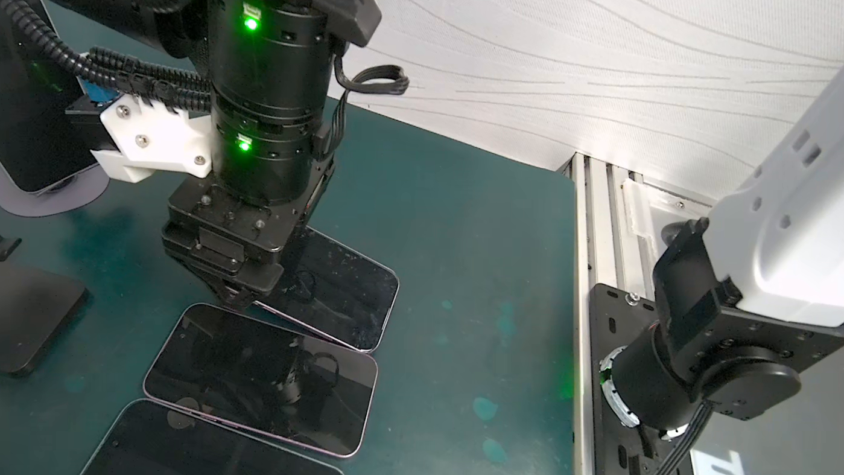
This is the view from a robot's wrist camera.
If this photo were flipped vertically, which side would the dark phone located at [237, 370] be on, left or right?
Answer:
Left.
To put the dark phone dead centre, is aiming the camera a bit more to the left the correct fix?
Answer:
Yes.
